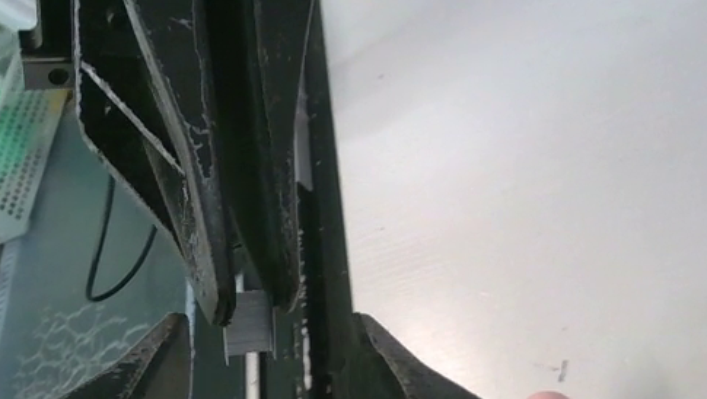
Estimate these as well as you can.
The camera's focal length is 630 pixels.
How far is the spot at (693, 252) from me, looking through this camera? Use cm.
~34.7 cm
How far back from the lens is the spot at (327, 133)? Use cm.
~54.8 cm
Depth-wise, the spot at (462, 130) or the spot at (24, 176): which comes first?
the spot at (462, 130)
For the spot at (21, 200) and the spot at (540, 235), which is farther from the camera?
the spot at (21, 200)
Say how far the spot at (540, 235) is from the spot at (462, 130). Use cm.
~10.7 cm
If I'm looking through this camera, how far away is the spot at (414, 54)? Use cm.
~53.2 cm
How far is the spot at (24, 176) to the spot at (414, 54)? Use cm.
~56.3 cm
